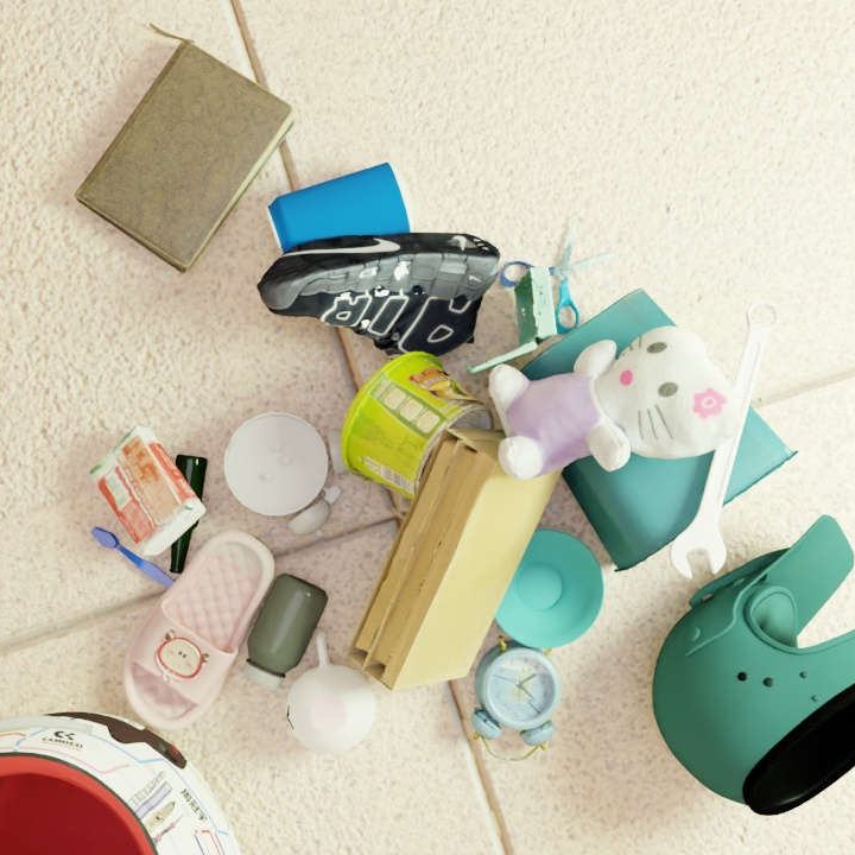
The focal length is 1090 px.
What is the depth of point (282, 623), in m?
1.088
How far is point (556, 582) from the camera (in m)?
1.117
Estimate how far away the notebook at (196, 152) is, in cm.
116.3
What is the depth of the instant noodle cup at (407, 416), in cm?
108.6
